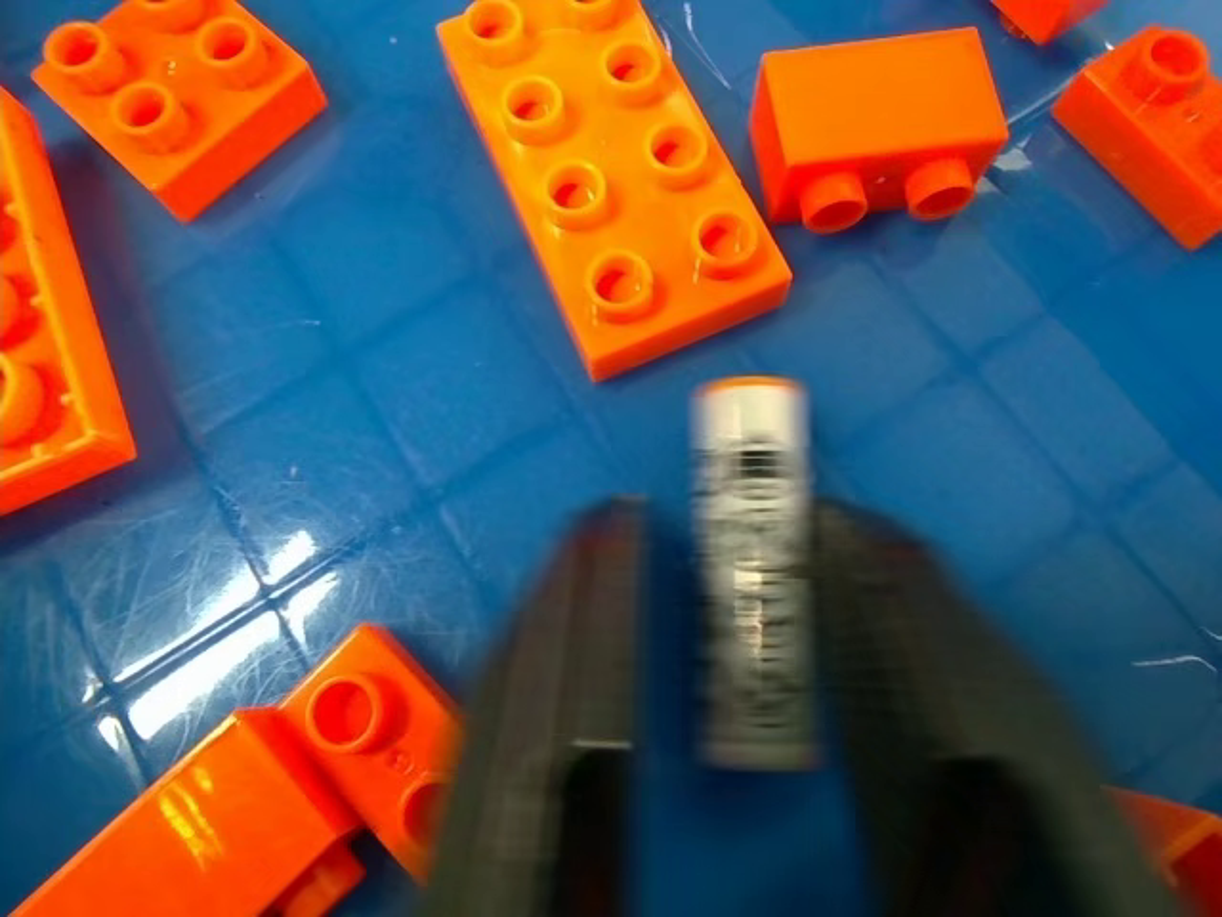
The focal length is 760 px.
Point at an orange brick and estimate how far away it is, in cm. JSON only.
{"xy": [659, 256], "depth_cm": 10.9}
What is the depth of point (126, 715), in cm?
10.6
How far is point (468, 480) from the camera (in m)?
0.114
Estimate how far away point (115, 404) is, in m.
0.114
